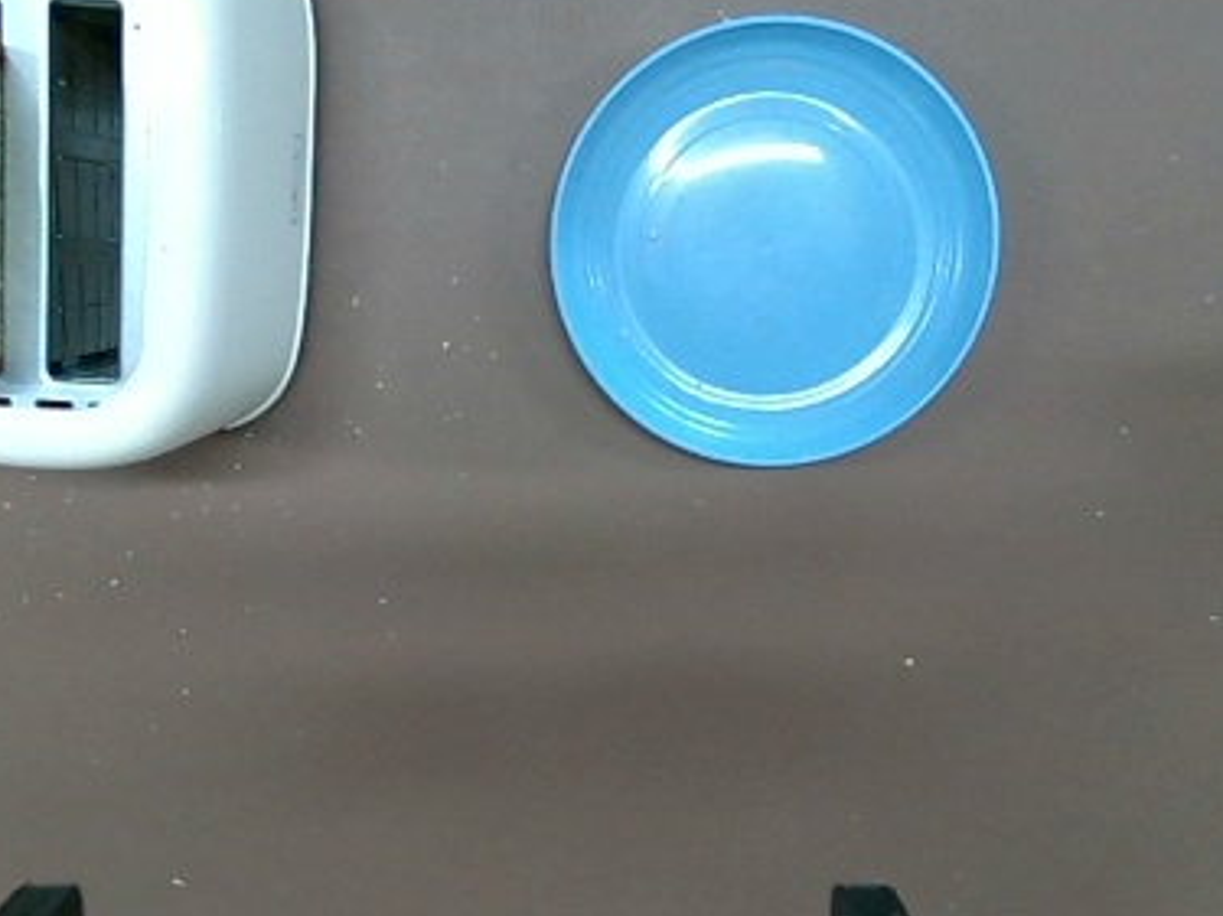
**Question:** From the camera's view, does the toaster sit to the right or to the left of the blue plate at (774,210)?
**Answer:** left

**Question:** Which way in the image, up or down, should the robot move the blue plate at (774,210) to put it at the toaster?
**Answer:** up

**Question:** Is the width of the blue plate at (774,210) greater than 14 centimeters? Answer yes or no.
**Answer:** yes

